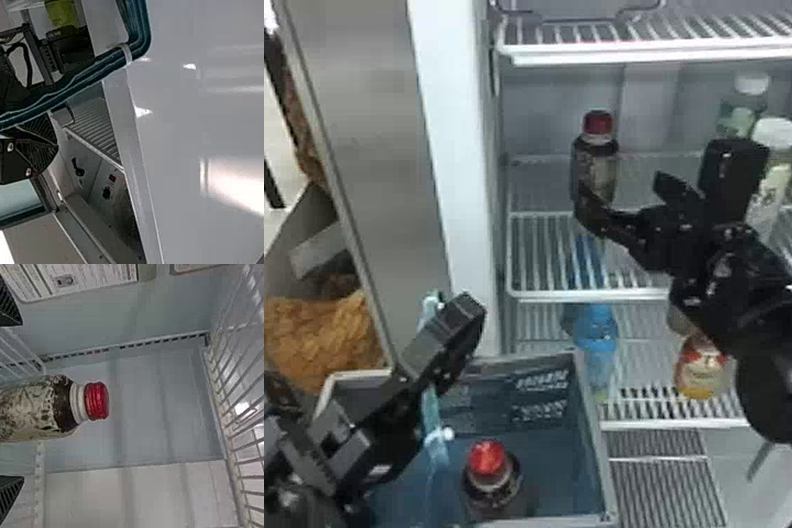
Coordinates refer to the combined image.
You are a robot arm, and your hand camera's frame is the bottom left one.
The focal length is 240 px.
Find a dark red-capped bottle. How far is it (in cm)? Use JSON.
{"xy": [23, 408], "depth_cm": 22.1}
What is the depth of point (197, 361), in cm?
38.8
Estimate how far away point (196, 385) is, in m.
0.379
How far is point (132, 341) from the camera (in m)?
0.382
